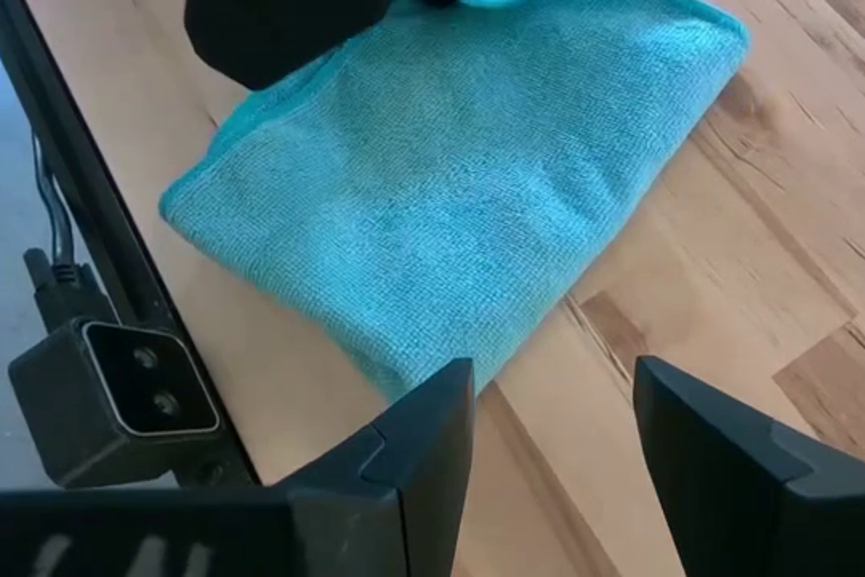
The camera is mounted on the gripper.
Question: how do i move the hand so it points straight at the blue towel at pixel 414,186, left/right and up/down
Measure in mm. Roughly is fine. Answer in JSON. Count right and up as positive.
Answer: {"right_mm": -49, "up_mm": 21}

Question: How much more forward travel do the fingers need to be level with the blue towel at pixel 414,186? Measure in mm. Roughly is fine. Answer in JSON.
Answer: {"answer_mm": 116}

